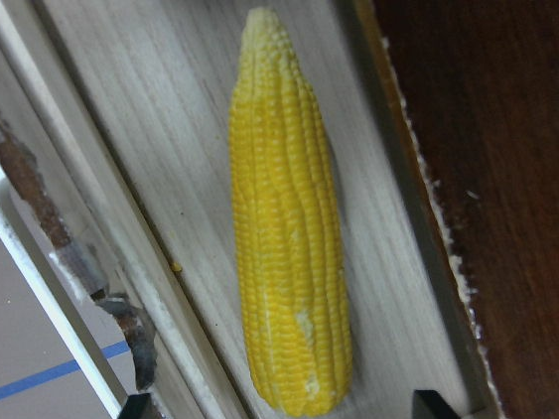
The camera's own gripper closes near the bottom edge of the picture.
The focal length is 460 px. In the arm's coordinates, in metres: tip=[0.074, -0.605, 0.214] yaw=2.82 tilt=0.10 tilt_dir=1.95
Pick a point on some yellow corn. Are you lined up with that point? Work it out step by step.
Yellow corn: pixel (293, 292)
Where the gripper would land: (264, 343)
Gap right in the image ≈ 0.013 m
Gap up in the image ≈ 0.025 m
Image right, in the arm's axes = (cos(yaw), sin(yaw)) = (cos(2.82), sin(2.82)) = (-0.949, 0.316)
Image up, in the arm's axes = (-sin(yaw), cos(yaw)) = (-0.316, -0.949)
Move = gap right × image right + gap up × image up = 0.013 × (-0.949, 0.316) + 0.025 × (-0.316, -0.949) = (-0.020, -0.020) m
Target = tip + move = (0.074, -0.605) + (-0.020, -0.020) = (0.054, -0.625) m
Distance to move = √((-0.020)² + (-0.020)²) = 0.028 m
Lined up (within 0.02 m)? 0.028 ≥ 0.02, so no
